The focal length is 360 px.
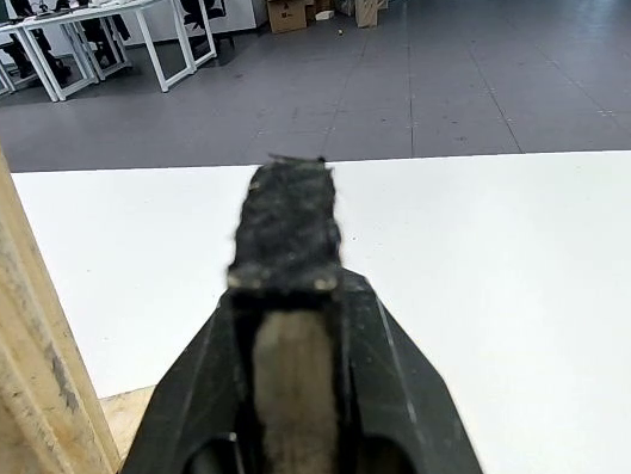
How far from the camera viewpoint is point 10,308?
0.077m

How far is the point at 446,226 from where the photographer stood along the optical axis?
0.278 meters

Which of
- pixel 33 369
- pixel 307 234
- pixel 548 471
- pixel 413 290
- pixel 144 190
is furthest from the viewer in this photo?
pixel 144 190

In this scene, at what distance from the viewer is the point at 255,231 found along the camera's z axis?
0.064 meters

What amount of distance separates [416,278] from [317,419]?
192 mm

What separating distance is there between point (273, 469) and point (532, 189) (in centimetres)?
30.9

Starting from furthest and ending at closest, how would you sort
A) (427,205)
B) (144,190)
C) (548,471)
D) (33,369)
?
(144,190)
(427,205)
(548,471)
(33,369)

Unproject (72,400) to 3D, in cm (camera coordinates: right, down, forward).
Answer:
(-6.7, 4.5, 9.6)

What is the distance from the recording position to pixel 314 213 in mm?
67

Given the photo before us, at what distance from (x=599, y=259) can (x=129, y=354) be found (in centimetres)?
30.0

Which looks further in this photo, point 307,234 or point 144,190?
point 144,190

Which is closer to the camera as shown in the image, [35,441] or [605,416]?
[35,441]

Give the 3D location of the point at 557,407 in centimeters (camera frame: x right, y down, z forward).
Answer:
(11.2, 7.9, 16.8)

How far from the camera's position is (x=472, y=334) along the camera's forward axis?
20.3 centimetres

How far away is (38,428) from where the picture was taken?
8.4 centimetres

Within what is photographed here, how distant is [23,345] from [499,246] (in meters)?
0.262

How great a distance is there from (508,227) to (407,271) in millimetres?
86

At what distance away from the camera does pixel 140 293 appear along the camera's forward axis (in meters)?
0.261

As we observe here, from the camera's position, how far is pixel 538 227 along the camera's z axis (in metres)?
0.264

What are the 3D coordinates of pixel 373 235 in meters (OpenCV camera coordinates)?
(0.045, -0.001, 0.281)

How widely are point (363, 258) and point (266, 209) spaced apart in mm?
202

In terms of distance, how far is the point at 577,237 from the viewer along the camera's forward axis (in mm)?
253

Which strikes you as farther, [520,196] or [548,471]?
[520,196]
